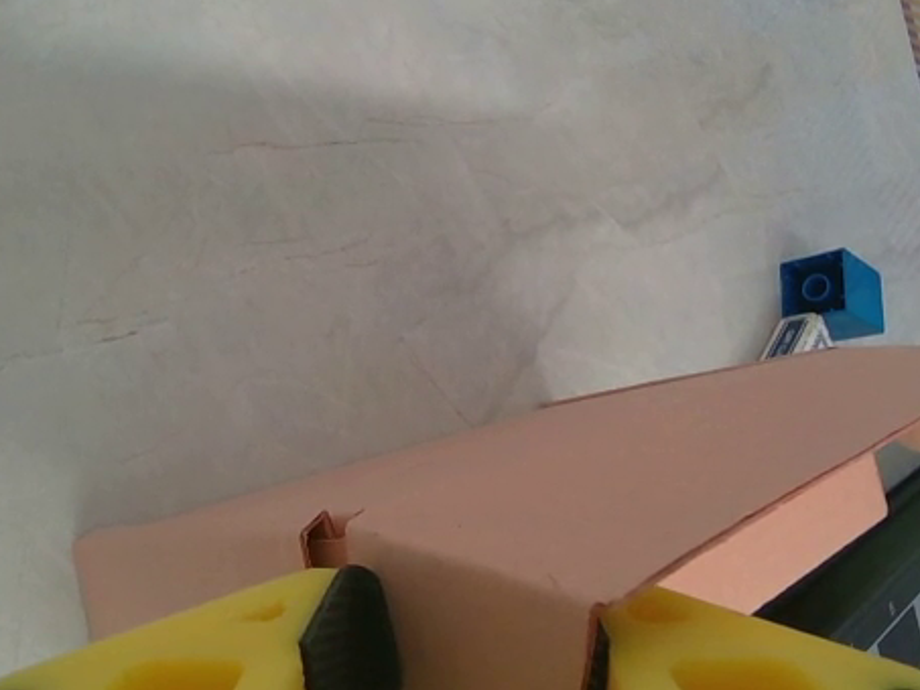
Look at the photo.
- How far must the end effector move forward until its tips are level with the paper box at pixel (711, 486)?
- 11 millimeters
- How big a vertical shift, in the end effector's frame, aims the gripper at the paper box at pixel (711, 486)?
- 10 millimeters up
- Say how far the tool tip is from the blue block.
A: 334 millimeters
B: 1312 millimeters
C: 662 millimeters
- A
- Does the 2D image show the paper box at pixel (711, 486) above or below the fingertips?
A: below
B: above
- B
